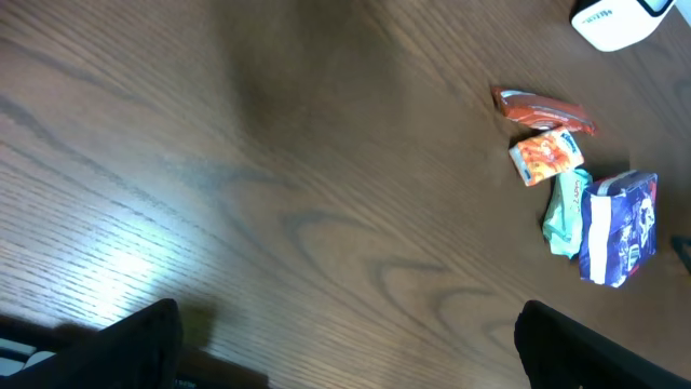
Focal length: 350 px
What advance is still needed to bring the fingertips level with the mint-green pack at pixel 563,227? -> about 0.314 m
What's the camera depth reading for the crinkled red packet at pixel 545,113? -> about 0.418 m
Horizontal alignment with the crinkled red packet at pixel 545,113 requires moving which way, left or right? -> right
Where does the mint-green pack at pixel 563,227 sit laterally compared with the fingertips? -> right 0.277 m
